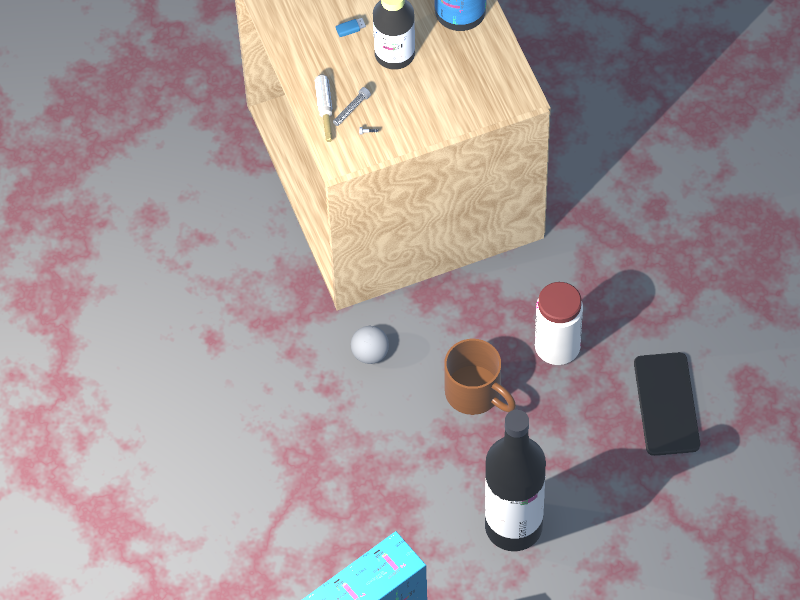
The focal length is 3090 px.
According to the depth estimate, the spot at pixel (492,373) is 4.16 meters from the camera.
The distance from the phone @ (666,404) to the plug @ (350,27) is 0.66 meters.
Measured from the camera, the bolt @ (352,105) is 3.99 meters away.
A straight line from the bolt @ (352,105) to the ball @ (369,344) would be 0.35 meters long.
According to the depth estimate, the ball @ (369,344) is 4.14 meters from the camera.
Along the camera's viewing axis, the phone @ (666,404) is 4.13 meters out.
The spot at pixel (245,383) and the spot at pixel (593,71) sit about 0.69 meters from each other.
